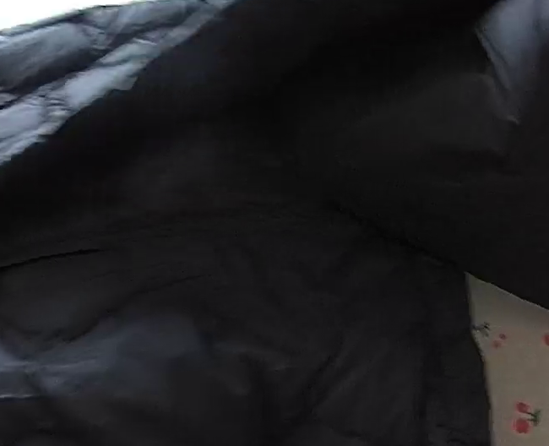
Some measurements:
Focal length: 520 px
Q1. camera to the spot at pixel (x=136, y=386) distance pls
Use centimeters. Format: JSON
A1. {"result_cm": 15.8}

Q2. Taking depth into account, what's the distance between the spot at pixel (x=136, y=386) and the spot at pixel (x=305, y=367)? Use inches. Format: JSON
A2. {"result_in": 2.2}

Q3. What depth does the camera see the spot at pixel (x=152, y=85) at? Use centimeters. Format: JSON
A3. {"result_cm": 19.5}

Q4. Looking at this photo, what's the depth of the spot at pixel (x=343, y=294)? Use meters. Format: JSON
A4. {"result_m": 0.193}

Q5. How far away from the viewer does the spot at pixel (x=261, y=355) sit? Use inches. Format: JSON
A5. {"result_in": 6.7}

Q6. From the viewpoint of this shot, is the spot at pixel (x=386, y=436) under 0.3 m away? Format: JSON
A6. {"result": true}

